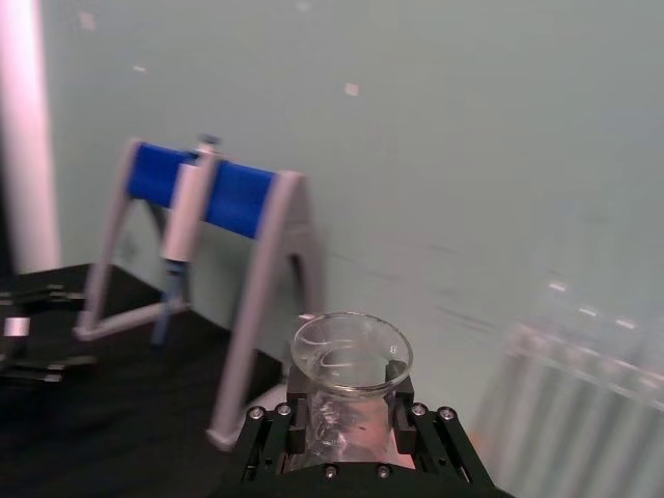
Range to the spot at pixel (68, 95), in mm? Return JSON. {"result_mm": 837}
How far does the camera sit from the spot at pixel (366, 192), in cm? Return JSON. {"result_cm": 44.4}
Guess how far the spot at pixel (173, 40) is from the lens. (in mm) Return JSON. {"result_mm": 605}
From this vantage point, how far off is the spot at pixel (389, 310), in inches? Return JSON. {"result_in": 17.8}
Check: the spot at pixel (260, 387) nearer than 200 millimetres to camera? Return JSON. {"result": false}
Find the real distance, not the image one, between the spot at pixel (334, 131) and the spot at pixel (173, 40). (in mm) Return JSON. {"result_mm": 333}
